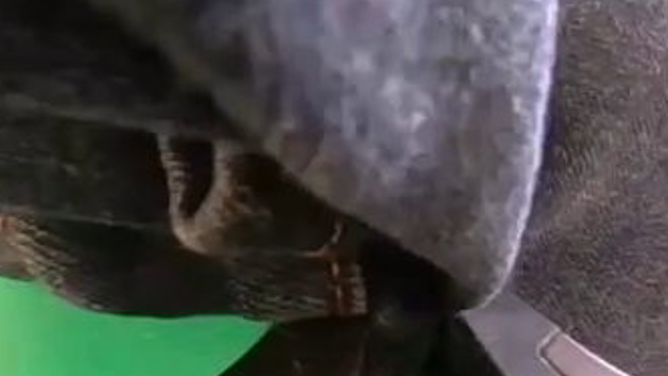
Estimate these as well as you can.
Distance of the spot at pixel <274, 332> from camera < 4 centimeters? no
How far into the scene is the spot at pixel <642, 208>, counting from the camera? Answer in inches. 4.6 inches
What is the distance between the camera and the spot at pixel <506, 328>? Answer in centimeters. 7.5 centimeters
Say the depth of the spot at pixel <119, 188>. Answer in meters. 0.077 meters
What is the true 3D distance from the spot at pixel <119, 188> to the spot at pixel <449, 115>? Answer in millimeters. 39 millimeters
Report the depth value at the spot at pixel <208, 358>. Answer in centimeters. 18.5 centimeters
